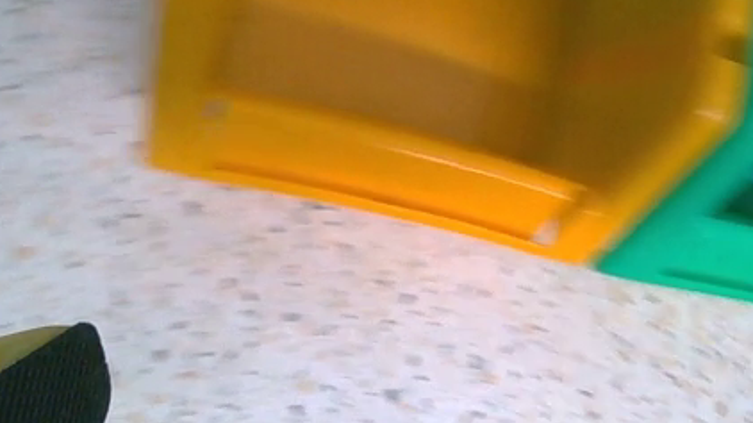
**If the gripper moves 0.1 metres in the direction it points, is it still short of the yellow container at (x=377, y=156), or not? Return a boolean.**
false

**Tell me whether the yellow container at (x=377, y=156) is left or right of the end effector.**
left

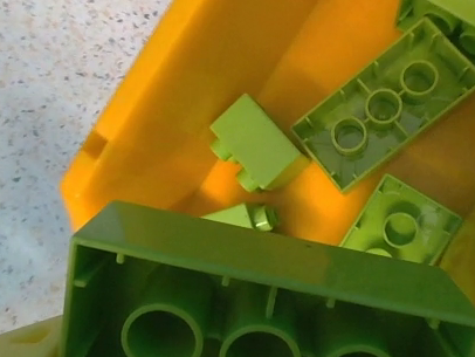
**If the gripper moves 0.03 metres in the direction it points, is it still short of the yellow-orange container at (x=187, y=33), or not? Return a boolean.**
true

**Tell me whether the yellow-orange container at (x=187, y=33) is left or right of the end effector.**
left

